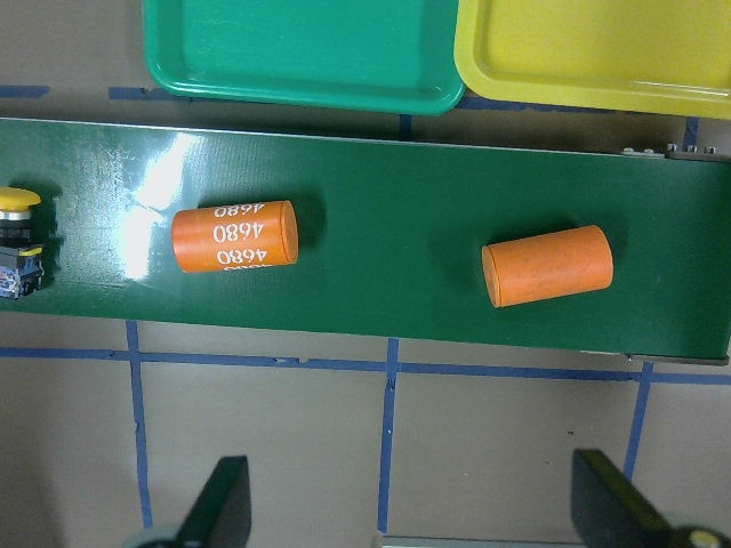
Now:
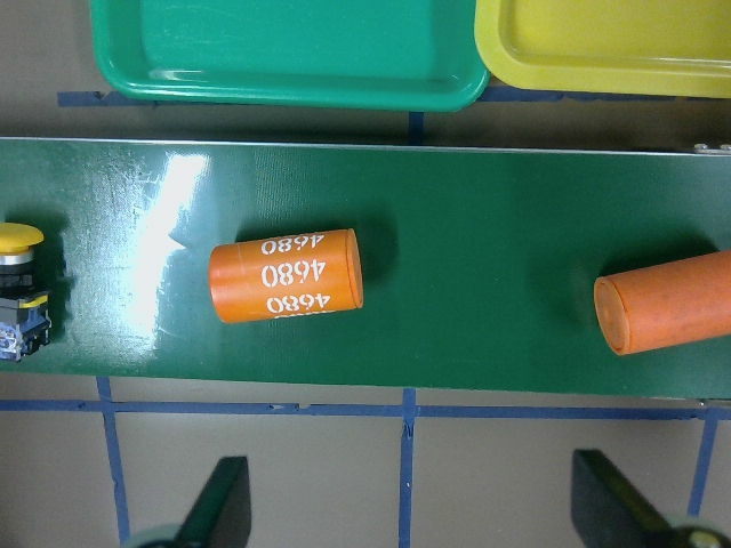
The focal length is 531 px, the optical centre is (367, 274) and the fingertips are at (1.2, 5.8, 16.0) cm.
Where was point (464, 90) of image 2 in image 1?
[444, 99]
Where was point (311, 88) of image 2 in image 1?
[317, 92]
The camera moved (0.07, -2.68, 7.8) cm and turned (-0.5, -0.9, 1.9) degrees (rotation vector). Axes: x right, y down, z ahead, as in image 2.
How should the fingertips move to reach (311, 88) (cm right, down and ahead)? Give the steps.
In image 1: (317, 92)
Lens distortion: small
With the camera's turn undone = (317, 92) rotated by (0.5, 0.9, -1.9) degrees = (319, 89)
Disparity in x = 319 − 311 = 8 px, too small to triangulate
Depth by eye ≈ 33.9 cm
Right of the camera = (x − centre x) × depth / focal length = (311 − 367) × 33.9 / 531 = -3.6 cm
Down from the camera = (y − centre y) × depth / focal length = (88 − 274) × 33.9 / 531 = -11.9 cm
From the fingertips = (right, down, depth) − fingertips = (-3.6, -11.9, 33.9) − (1.2, 5.8, 16.0) = (-4.8, -17.7, 17.9) cm
Between the fingers? no
